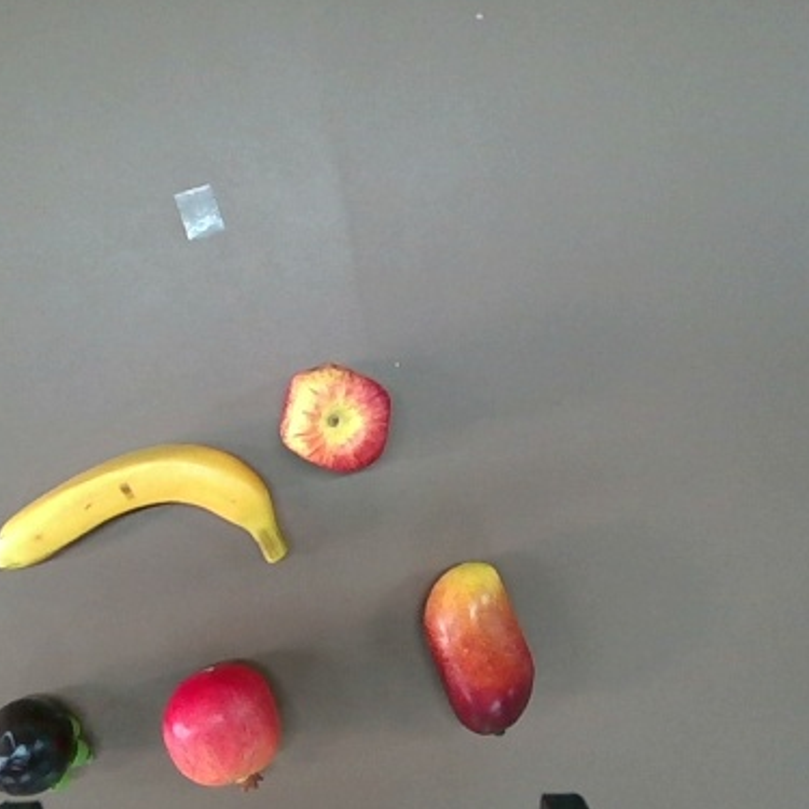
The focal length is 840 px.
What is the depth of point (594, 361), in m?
0.570
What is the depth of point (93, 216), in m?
0.528
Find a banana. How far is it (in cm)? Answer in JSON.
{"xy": [175, 473], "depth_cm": 52.9}
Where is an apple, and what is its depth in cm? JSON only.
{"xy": [337, 408], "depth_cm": 50.1}
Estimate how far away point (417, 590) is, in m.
0.592
